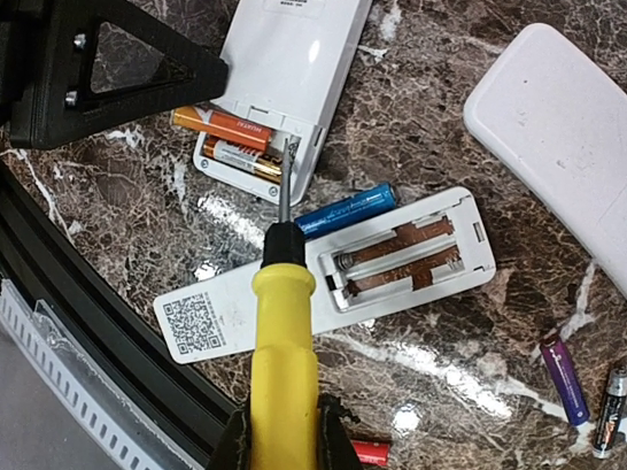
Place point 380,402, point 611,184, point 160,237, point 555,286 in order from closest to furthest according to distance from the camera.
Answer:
1. point 611,184
2. point 555,286
3. point 380,402
4. point 160,237

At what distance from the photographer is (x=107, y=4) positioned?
4.20 inches

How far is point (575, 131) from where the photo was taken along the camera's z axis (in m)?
0.114

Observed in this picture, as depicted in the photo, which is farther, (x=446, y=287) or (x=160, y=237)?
(x=160, y=237)

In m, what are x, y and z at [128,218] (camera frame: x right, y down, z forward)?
(-0.103, -0.009, 0.202)

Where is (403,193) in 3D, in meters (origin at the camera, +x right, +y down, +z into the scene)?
(0.036, -0.016, 0.155)

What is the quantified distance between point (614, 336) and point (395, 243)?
0.107 metres

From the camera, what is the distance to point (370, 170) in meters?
0.158

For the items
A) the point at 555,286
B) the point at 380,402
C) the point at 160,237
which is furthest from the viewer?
the point at 160,237

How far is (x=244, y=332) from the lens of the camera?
0.524 feet

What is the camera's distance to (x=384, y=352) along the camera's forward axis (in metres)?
0.163

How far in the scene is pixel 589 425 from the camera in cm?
13.5

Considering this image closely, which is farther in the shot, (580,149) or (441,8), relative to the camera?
(441,8)

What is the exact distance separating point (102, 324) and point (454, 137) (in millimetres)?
222

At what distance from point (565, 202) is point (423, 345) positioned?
0.081 meters

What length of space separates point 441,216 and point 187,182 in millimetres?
121

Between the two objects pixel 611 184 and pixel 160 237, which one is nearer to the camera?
pixel 611 184

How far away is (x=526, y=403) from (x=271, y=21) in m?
0.196

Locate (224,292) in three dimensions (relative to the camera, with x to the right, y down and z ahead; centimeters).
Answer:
(-3.7, 2.4, 16.1)

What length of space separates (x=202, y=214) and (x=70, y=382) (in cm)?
17.7

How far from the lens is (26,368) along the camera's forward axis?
257mm

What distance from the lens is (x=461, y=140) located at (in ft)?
0.476

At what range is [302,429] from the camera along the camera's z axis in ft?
0.264
